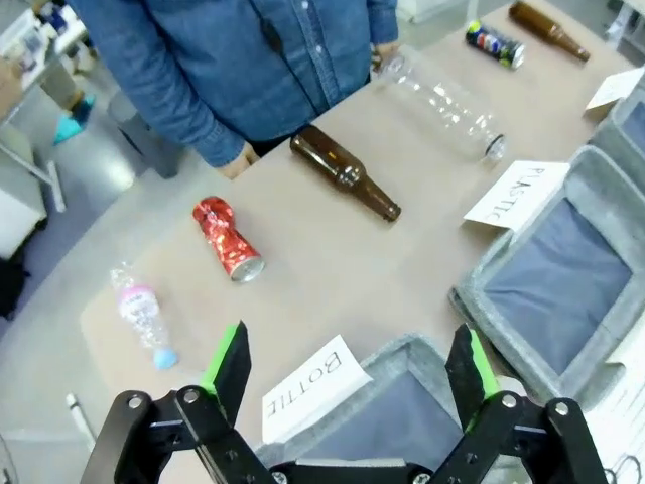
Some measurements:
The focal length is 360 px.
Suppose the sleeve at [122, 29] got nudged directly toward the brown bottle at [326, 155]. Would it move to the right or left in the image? Right
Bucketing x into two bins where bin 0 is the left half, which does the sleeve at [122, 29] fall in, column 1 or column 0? Column 0
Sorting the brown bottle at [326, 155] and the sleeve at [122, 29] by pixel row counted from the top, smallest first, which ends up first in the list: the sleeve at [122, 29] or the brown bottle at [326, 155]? The sleeve
